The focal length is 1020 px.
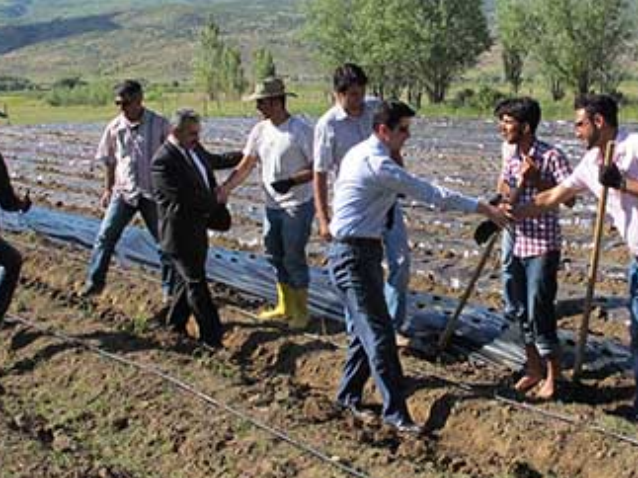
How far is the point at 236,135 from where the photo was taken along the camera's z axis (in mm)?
33354

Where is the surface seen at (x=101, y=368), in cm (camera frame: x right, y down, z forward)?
(-151, 90, 736)

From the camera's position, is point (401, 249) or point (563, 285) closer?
point (401, 249)

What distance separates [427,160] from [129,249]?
12.6 metres

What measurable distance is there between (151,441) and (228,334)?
206cm

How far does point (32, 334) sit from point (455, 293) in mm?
3826

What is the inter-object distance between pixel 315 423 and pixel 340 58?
4533cm

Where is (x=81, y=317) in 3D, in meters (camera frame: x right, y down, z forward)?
(-2.00, 0.66, 8.91)

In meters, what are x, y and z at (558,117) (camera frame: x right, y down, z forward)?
(9.39, -4.78, 39.18)

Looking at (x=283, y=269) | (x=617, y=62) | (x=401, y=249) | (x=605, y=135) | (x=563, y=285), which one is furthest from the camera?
(x=617, y=62)

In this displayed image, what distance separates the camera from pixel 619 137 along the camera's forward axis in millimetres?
5348

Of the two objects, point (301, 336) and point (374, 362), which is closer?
point (374, 362)

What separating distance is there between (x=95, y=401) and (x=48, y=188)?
13.1 metres

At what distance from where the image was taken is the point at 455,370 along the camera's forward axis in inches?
278

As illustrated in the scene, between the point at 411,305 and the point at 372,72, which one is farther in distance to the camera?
the point at 372,72

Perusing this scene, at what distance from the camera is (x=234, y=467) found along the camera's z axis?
5.66 m

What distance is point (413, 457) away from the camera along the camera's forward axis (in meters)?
5.63

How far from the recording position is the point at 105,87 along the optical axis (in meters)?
64.2

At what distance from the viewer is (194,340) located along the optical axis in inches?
323

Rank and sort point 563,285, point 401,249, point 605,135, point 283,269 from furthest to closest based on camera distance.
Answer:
point 563,285 → point 283,269 → point 401,249 → point 605,135

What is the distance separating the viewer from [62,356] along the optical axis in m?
7.74

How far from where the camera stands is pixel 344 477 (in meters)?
5.29

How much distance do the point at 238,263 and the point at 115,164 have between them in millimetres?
2374
